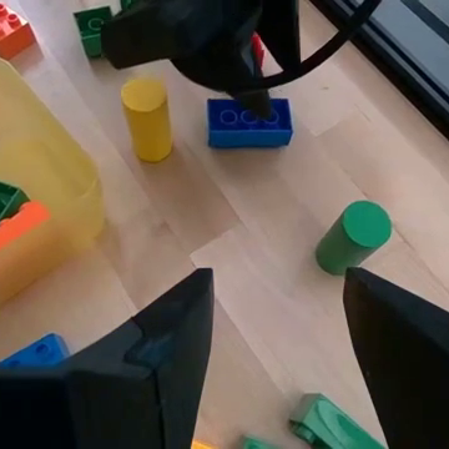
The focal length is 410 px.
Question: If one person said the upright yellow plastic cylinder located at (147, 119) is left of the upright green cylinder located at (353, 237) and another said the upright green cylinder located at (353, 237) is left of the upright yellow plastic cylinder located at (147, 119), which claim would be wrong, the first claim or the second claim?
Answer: the second claim

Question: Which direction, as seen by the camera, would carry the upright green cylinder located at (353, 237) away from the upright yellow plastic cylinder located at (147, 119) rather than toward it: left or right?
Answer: right

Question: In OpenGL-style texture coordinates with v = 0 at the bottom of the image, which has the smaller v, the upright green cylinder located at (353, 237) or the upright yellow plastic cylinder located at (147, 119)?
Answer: the upright green cylinder

